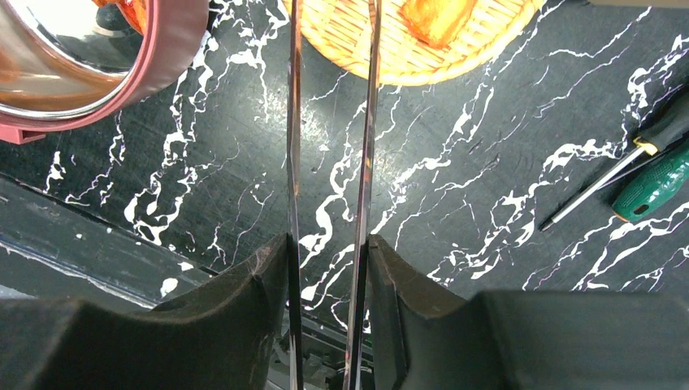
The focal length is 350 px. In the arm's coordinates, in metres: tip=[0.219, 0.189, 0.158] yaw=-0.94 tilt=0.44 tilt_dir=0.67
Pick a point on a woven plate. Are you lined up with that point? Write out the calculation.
Woven plate: at (335, 23)
Where the gripper would land: (336, 143)
Offset right in the picture ~ 0.002 m
Offset up in the picture ~ 0.085 m
Picture right, in the arm's axes = (cos(yaw), sin(yaw)) = (cos(-0.94), sin(-0.94)) = (0.590, -0.808)
Picture up, in the arm's axes = (-sin(yaw), cos(yaw)) = (0.808, 0.590)
Move = offset right * picture right + offset up * picture up = 0.002 * (0.590, -0.808) + 0.085 * (0.808, 0.590) = (0.070, 0.049) m
Goal = tip + move = (0.219, 0.189) + (0.070, 0.049) = (0.289, 0.238) m
Length of the move = sqrt(0.070**2 + 0.049**2) = 0.085 m
Lined up (within 0.02 m)? 0.085 >= 0.02, so no
